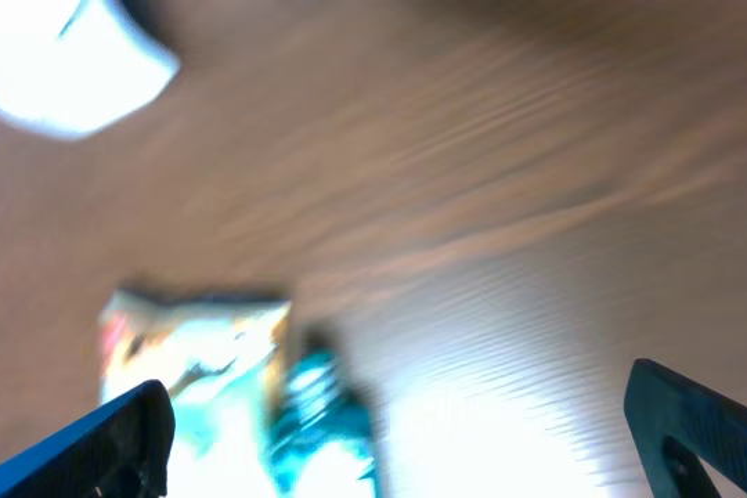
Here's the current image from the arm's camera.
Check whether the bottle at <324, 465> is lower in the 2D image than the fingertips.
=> yes
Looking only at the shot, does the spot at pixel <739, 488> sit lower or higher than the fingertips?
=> lower
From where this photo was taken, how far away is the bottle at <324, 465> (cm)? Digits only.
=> 29.0
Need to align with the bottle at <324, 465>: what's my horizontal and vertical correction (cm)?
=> left 4.1, then down 17.8
